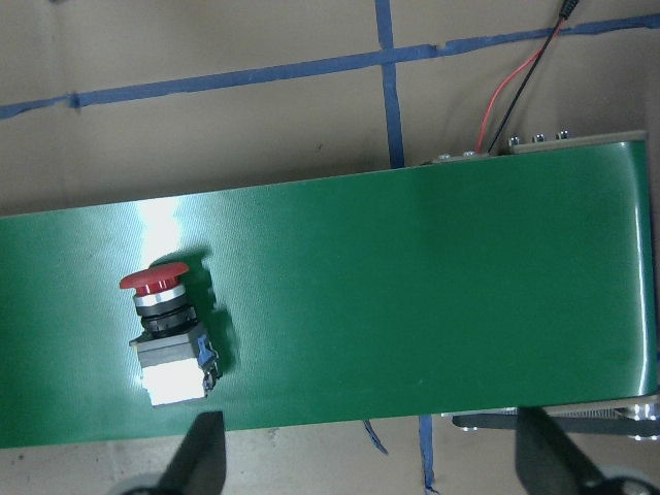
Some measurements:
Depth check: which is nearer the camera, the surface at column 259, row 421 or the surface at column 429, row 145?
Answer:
The surface at column 259, row 421.
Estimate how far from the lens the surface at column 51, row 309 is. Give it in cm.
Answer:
30.2 cm.
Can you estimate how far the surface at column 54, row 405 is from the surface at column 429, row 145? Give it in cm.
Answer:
30.7 cm.
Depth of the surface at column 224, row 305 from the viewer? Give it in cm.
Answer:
29.5 cm.
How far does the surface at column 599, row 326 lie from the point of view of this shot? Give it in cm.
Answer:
28.0 cm.
